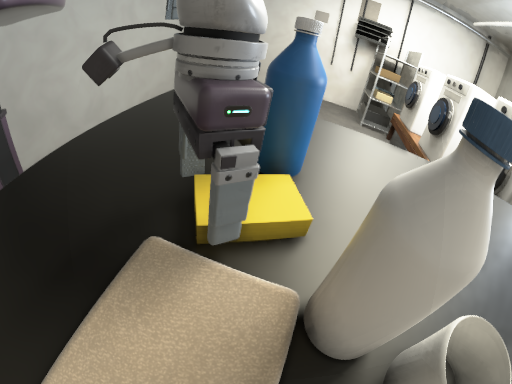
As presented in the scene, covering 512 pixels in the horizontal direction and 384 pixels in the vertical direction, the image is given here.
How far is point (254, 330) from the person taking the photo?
15.1 centimetres

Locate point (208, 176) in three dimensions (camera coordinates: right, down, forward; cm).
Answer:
(-5.5, -1.8, 27.5)

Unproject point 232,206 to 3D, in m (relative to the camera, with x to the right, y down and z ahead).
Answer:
(-0.018, 0.011, 0.181)

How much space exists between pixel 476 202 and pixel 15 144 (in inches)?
96.79

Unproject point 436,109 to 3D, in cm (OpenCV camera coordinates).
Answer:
(166.9, -76.3, 169.3)

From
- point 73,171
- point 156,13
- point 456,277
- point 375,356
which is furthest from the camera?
point 156,13

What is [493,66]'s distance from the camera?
8.345 feet

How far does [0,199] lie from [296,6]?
15.636ft

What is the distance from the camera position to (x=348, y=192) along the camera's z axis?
0.35 meters

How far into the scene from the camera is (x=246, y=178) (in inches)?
6.53

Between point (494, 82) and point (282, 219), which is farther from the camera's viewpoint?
point (494, 82)

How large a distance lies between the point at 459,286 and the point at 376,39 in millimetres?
4688

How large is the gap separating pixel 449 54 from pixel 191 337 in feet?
17.21

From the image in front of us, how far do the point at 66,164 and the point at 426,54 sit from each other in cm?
504.2

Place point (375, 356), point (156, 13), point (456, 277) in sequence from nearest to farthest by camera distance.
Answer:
point (456, 277) → point (375, 356) → point (156, 13)

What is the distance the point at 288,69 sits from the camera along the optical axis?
0.25m

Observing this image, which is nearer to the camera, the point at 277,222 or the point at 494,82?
the point at 277,222

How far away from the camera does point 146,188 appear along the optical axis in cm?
28.2

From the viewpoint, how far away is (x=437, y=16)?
258.1 cm

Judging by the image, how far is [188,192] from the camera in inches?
11.42

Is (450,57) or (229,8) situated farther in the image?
(450,57)

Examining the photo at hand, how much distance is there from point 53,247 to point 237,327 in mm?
206

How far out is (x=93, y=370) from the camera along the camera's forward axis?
0.10m
